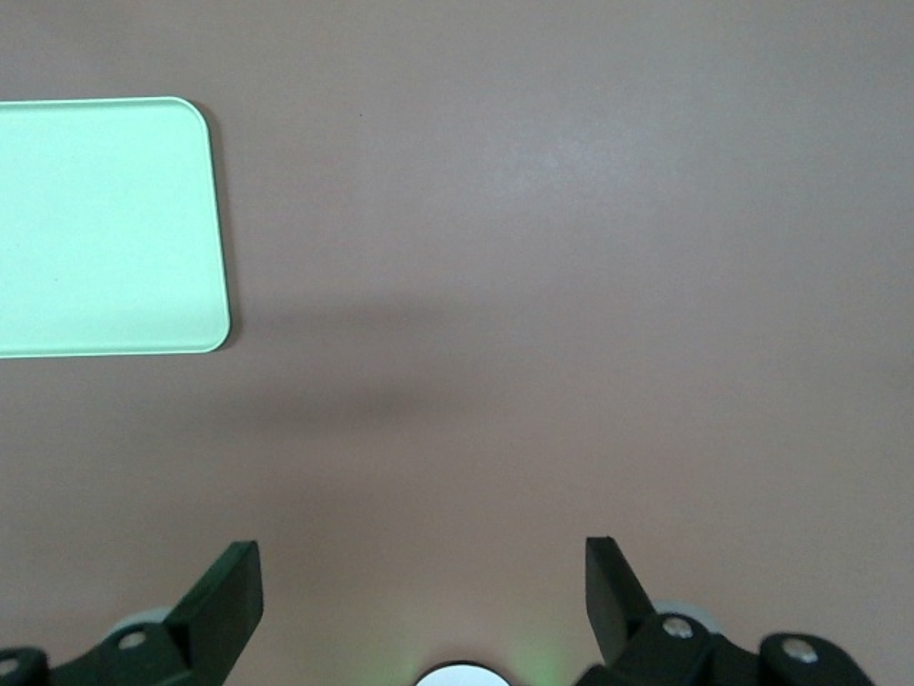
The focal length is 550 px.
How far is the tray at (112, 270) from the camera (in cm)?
58.0
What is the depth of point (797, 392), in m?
0.614
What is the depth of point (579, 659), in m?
0.692
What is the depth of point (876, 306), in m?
0.592
